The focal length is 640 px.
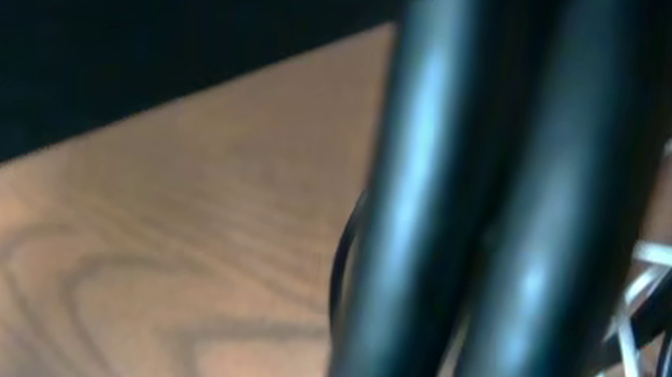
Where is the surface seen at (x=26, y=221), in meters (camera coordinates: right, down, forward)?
(-0.209, 0.022, 0.415)

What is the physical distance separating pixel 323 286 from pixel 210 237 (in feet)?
0.243

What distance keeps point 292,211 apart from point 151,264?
97mm

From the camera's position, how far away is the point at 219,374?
292 millimetres

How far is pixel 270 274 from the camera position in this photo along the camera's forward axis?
288 millimetres

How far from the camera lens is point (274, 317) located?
28.1 cm

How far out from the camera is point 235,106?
32.3cm

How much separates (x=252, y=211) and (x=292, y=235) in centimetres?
2.7

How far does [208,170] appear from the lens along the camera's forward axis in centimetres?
32.5

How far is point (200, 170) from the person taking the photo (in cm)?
32.9

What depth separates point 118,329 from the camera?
340 millimetres

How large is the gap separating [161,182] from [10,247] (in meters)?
0.154

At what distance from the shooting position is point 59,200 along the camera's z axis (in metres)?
0.397

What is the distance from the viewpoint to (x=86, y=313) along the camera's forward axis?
35.8 centimetres

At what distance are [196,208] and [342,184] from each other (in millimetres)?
90

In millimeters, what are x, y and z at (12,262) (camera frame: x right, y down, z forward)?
(-219, 50, 415)

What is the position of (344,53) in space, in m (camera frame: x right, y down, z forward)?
(0.003, -0.060, 0.291)

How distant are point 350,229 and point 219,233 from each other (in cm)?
7.7
